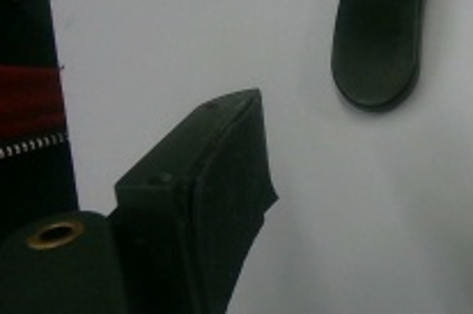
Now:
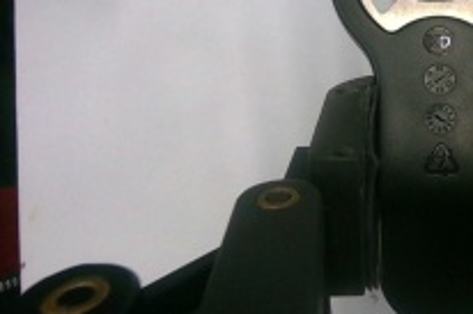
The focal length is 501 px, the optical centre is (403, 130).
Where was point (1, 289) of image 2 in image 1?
[37, 140]
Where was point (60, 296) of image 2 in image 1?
on the gripper
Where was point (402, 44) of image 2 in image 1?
moved
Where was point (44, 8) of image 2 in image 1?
out of view
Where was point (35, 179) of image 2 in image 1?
out of view
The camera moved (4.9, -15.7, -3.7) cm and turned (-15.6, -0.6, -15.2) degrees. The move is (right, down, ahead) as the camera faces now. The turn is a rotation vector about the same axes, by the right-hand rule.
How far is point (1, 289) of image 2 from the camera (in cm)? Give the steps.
In image 1: (37, 140)
Lens distortion: too large to triangulate
Depth by eye ≈ 22.2 cm
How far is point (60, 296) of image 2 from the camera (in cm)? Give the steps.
In image 1: it moves with the camera, so can't triangulate
Depth by eye ≈ 5.6 cm
